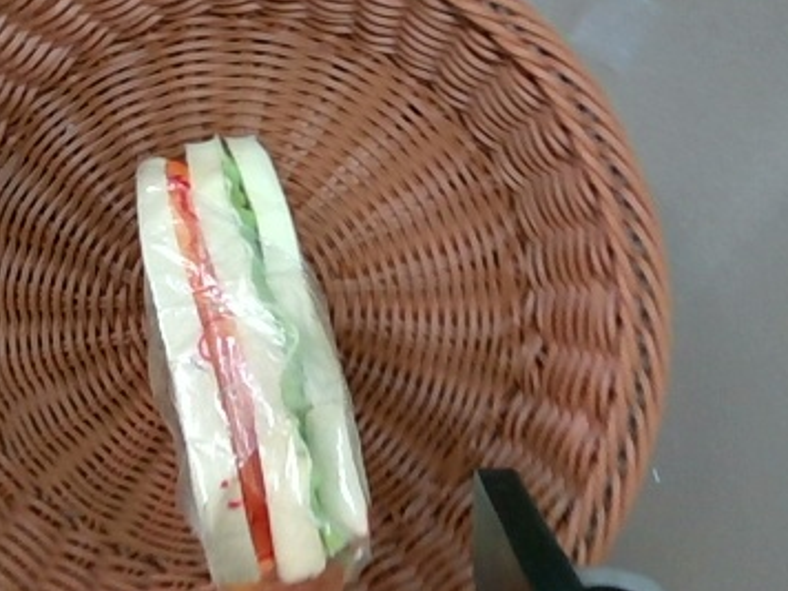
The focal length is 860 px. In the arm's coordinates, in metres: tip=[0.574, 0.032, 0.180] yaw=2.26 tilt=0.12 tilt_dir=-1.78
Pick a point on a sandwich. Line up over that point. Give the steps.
Sandwich: at (240, 368)
Spot straight below the gripper: (260, 322)
Error right in the image ≈ -0.005 m
Error up in the image ≈ -0.011 m
Image right, in the arm's axes = (cos(yaw), sin(yaw)) = (cos(2.26), sin(2.26)) = (-0.636, 0.772)
Image up, in the arm's axes = (-sin(yaw), cos(yaw)) = (-0.772, -0.636)
Move = error right × image right + error up × image up = -0.005 × (-0.636, 0.772) + (-0.011) × (-0.772, -0.636) = (0.012, 0.003) m
Goal = tip + move = (0.574, 0.032) + (0.012, 0.003) = (0.586, 0.035) m
Length of the move = √(0.012² + 0.003²) = 0.012 m
Lined up already (within 0.02 m)? 0.012 < 0.02, so yes
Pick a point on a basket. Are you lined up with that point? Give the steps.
Basket: at (9, 111)
Spot straight below the gripper: (260, 322)
Error right in the image ≈ -0.101 m
Error up in the image ≈ 0.064 m
Image right, in the arm's axes = (cos(yaw), sin(yaw)) = (cos(2.26), sin(2.26)) = (-0.636, 0.772)
Image up, in the arm's axes = (-sin(yaw), cos(yaw)) = (-0.772, -0.636)
Move = error right × image right + error up × image up = -0.101 × (-0.636, 0.772) + 0.064 × (-0.772, -0.636) = (0.015, -0.119) m
Goal = tip + move = (0.574, 0.032) + (0.015, -0.119) = (0.589, -0.087) m
Length of the move = √(0.015² + (-0.119)²) = 0.120 m
Lined up (within 0.02 m)? 0.120 ≥ 0.02, so no
